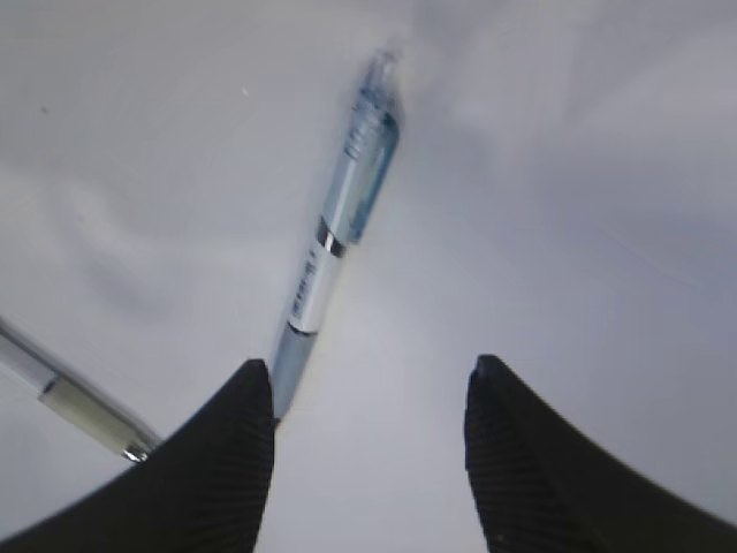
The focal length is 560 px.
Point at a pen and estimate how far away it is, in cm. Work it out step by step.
Location: (372, 137)
Edge pixels: (316, 230), (356, 242)
Size in pixels = √((356 − 316)² + (242 − 230)²) = 42 px
True size ≈ 1.4 cm
Depth = focal length × true size / size in pixels = 560 × 1.4 / 42 = 18.7 cm
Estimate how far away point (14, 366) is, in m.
0.229
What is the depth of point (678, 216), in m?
0.172
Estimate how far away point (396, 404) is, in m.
0.216
